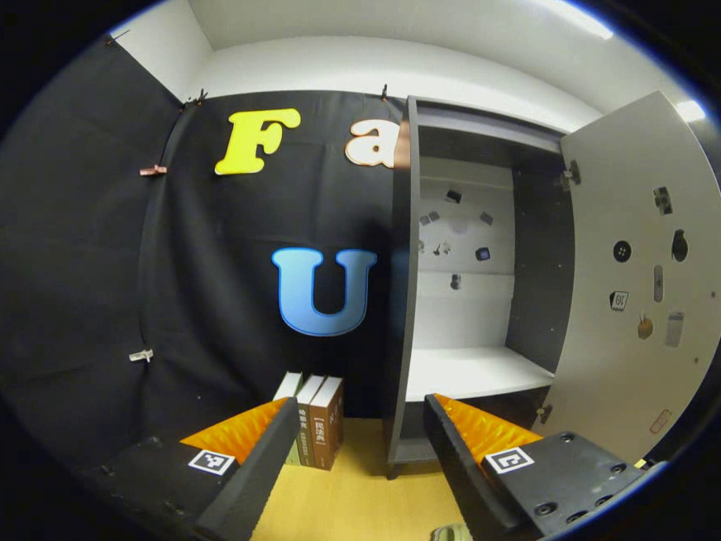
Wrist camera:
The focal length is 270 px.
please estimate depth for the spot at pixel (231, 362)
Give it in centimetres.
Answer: 75.7 cm
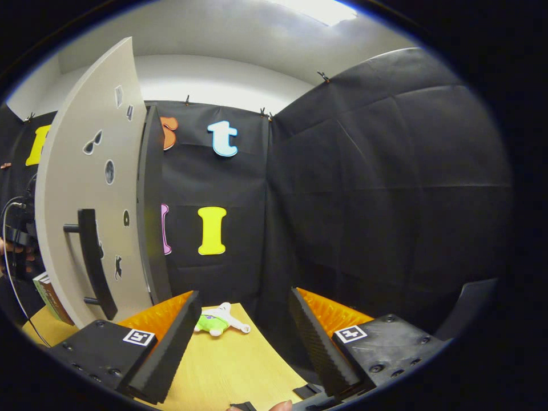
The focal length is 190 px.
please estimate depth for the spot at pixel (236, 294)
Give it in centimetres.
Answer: 106.2 cm
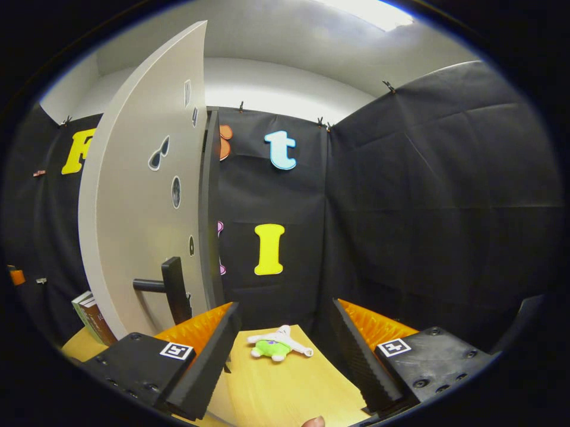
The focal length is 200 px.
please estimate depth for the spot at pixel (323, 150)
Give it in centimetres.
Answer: 113.4 cm
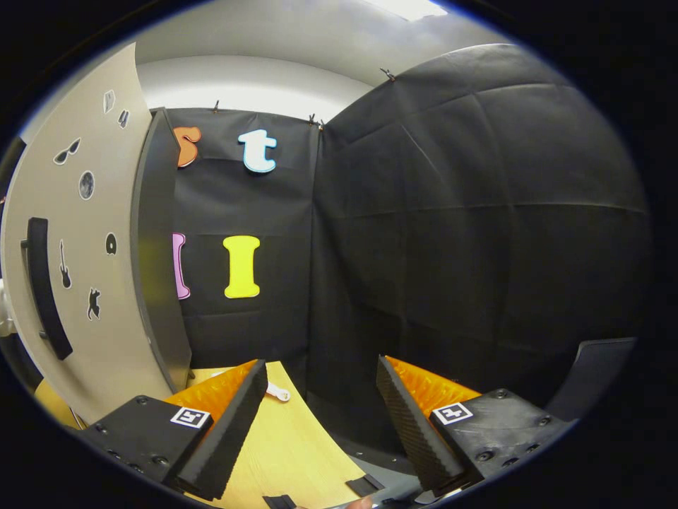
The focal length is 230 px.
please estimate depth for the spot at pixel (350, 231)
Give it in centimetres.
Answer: 88.0 cm
